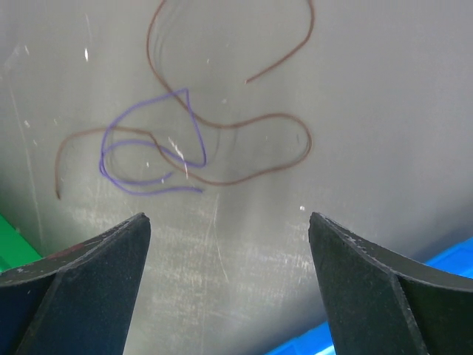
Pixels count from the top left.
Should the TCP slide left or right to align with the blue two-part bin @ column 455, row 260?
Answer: right
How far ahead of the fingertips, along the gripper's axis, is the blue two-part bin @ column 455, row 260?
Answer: roughly 0.011 meters
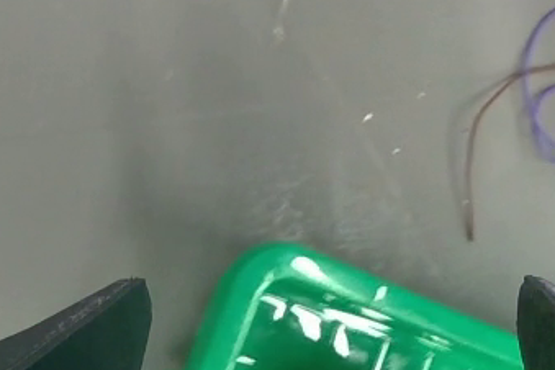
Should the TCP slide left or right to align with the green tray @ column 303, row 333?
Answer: left
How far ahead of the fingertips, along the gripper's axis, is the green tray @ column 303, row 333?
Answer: roughly 0.057 meters
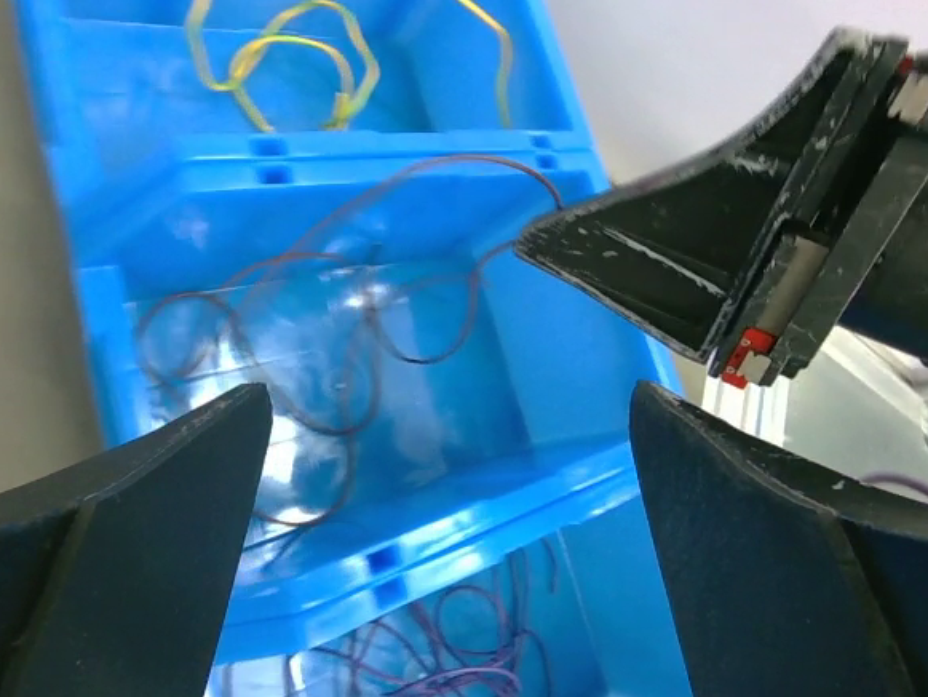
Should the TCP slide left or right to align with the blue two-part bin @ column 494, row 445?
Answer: right
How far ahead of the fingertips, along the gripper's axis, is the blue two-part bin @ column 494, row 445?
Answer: roughly 0.100 meters
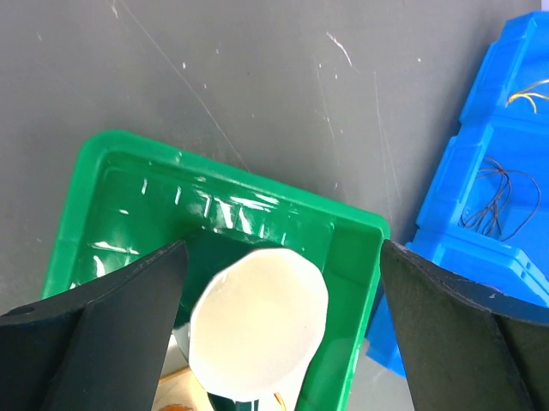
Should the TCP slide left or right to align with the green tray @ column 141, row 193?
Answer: left
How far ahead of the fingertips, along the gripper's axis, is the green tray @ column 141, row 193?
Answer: roughly 0.080 meters
